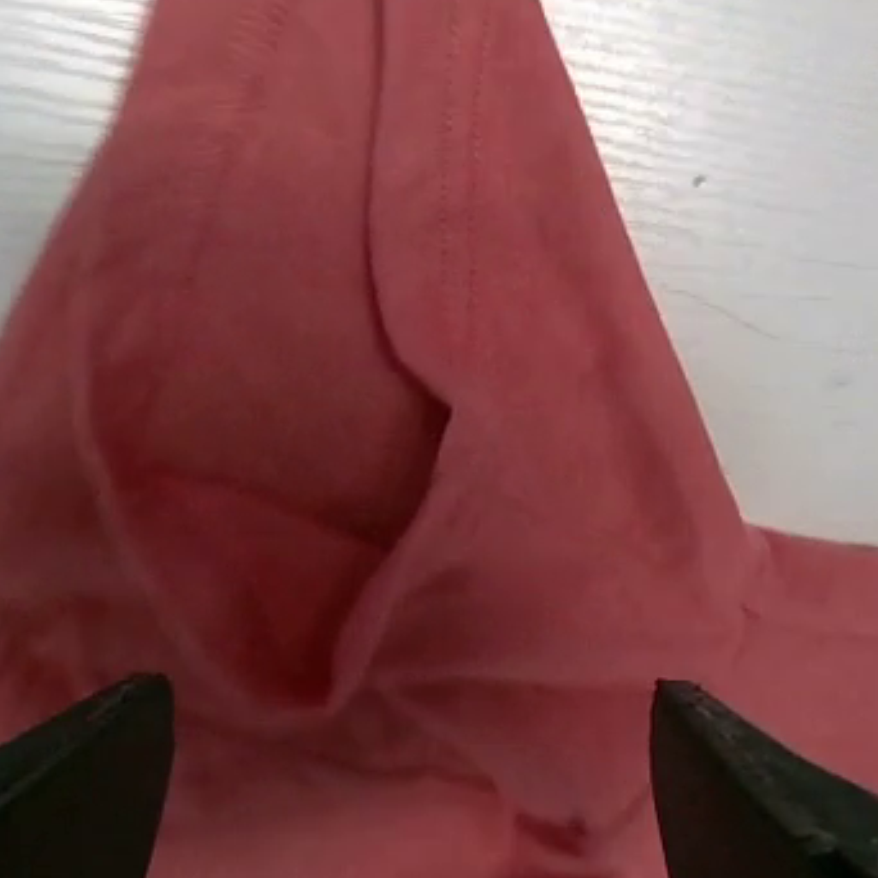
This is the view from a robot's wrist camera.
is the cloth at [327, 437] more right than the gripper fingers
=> no
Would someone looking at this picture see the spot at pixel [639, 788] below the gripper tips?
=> yes
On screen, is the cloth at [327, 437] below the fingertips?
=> no
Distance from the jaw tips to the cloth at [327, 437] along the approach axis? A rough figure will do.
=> approximately 0.07 m
